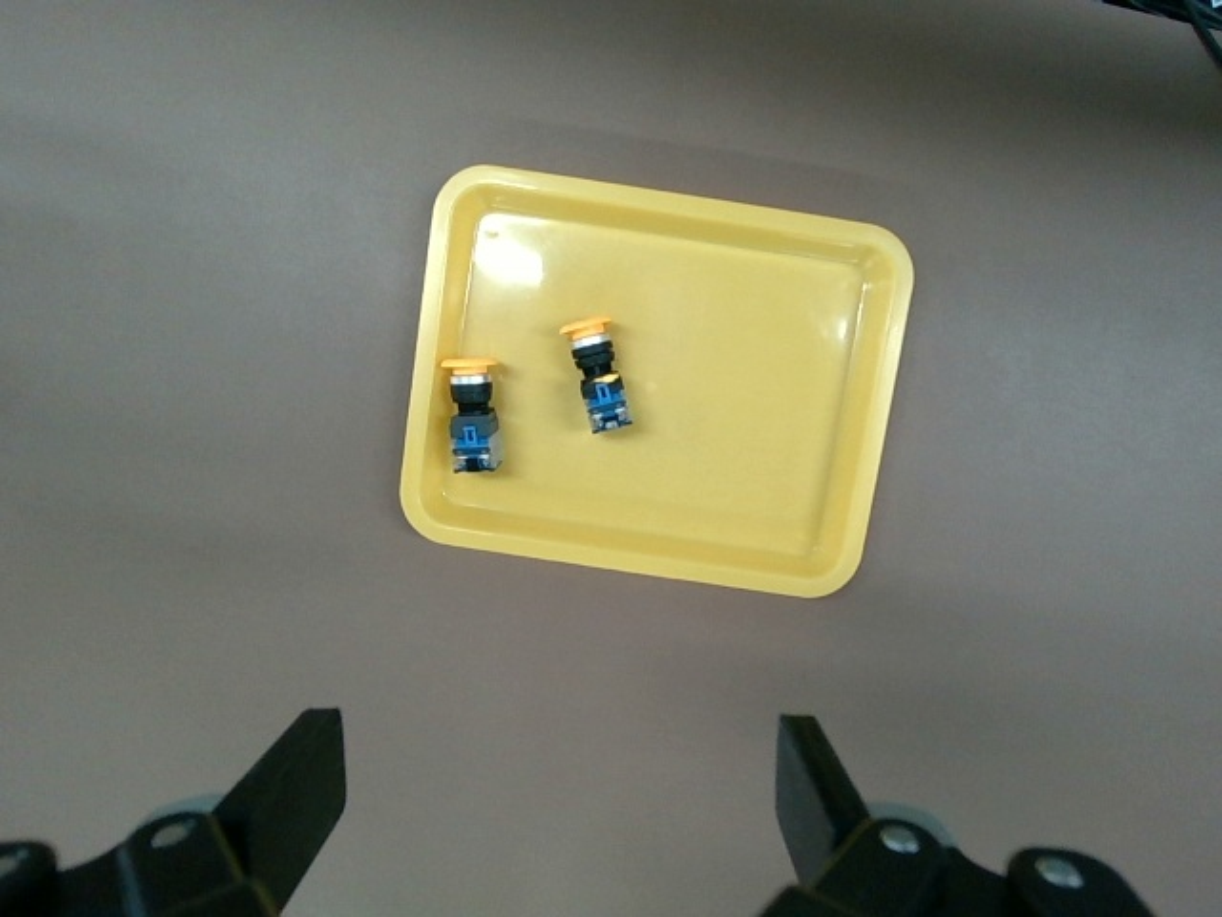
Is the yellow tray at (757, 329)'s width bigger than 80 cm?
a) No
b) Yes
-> a)
